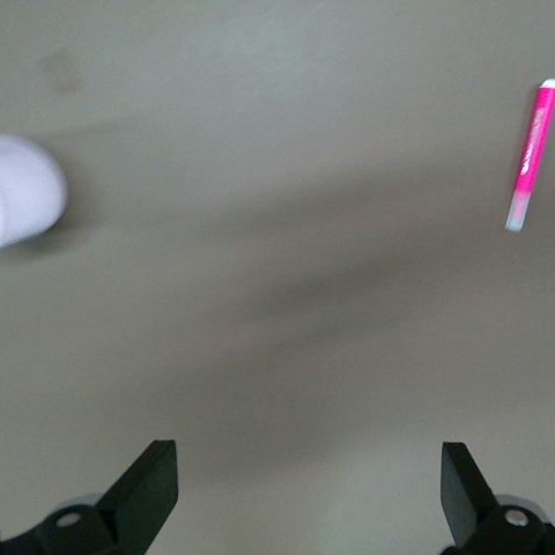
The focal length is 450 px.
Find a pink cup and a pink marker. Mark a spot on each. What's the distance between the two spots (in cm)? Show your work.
Pink cup: pixel (6, 195), depth ≈ 30.7 cm
Pink marker: pixel (532, 154), depth ≈ 40.4 cm
Offset across the image ≈ 40.9 cm
Depth offset = 40.4 − 30.7 = 9.7 cm
Total distance = √(offset across the image² + depth offset²) = √(40.9² + 9.7²) = 42.0 cm
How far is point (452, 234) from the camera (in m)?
0.430
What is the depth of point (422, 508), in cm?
56.3
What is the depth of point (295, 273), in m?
0.428
